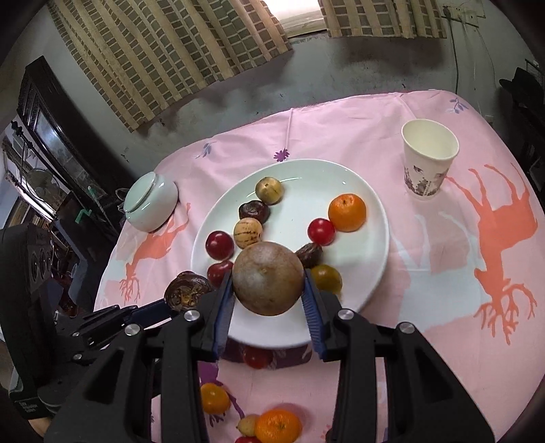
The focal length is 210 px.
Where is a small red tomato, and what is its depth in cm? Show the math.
Location: (320, 231)
Endpoints: (309, 225), (334, 237)
Span in the image = sqrt((334 - 309)^2 + (237 - 225)^2) = 28 px
True span: about 3.2 cm
Depth = focal length * true span / span in the image = 210 * 3.2 / 28 = 24.0 cm
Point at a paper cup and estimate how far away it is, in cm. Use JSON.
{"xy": [432, 147], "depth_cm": 18.6}
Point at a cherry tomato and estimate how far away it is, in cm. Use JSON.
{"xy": [258, 359], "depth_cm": 18.4}
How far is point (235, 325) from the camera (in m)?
0.216
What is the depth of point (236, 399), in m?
0.179
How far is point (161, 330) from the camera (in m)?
0.068
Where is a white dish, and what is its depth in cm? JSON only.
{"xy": [311, 183], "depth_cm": 29.2}
